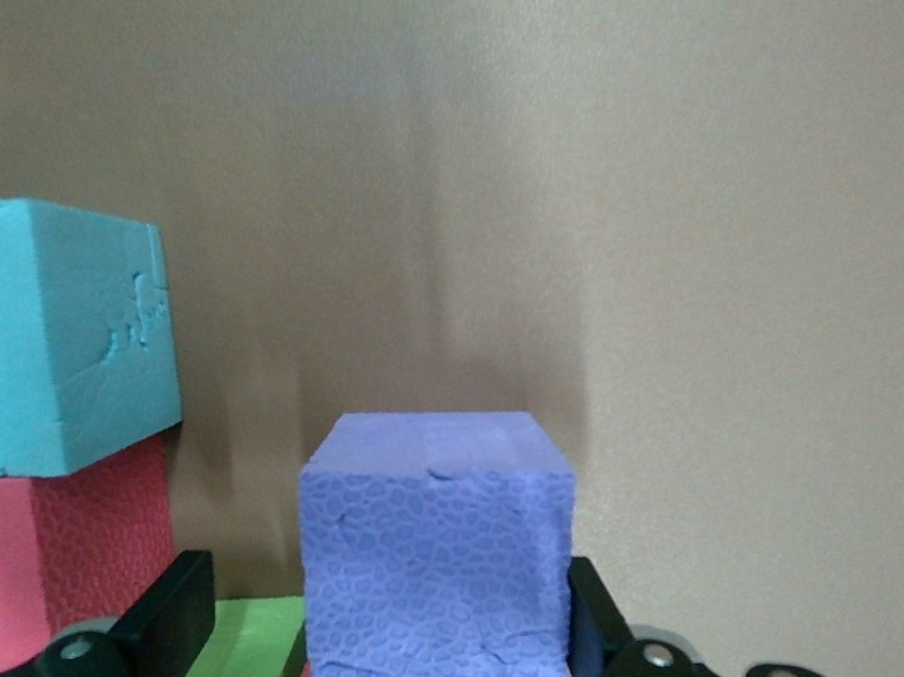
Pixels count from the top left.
How far are you from the green block located at (247, 647)? Measure from the fingertips. Measure in centimeters. -> About 4.4 cm
Must the end effector translate rightward to align with the red block located at (79, 547)? -> No
What's the gripper-frame vertical offset between the gripper's line and the light blue block located at (43, 335) (centimeters)? -> Up: 7.2 cm
Tool frame: the red block located at (79, 547)'s up/down offset from the tool axis (centimeters)? -> Up: 1.8 cm
